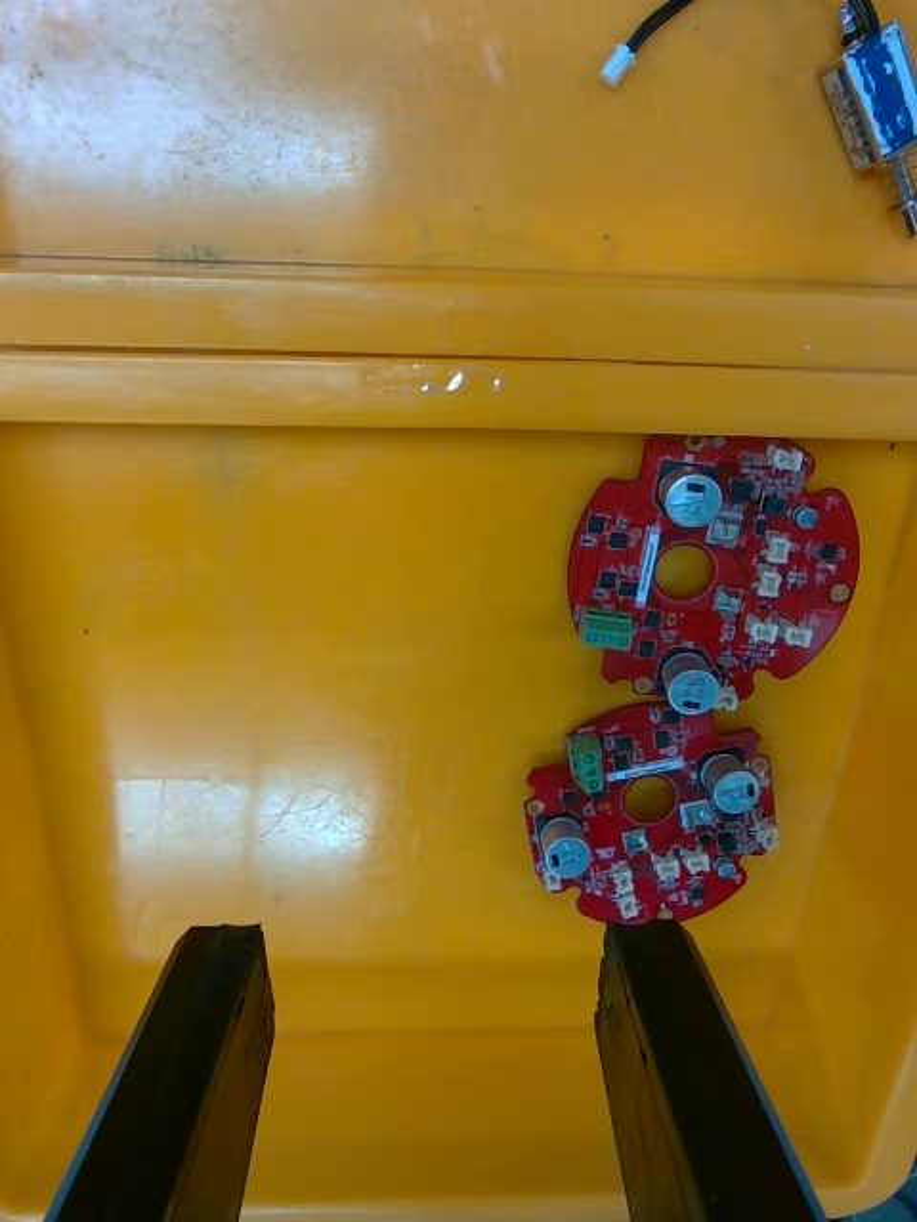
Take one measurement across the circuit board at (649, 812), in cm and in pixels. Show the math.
Physical span ≈ 9.1 cm
Opposite edges: (529, 828), (773, 797)
Span in pixels = sqrt((773 - 529)^2 + (828 - 797)^2) = 246 px
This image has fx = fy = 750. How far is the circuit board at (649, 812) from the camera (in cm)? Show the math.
Distance from the camera = focal length * physical span / span in pixels = 750 * 9.1 / 246 = 27.7 cm
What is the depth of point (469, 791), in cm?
28.1
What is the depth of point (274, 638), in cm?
25.5
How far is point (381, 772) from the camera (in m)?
0.276
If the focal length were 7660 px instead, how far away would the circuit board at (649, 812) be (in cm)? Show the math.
Distance from the camera = focal length * physical span / span in pixels = 7660 * 9.1 / 246 = 283.4 cm
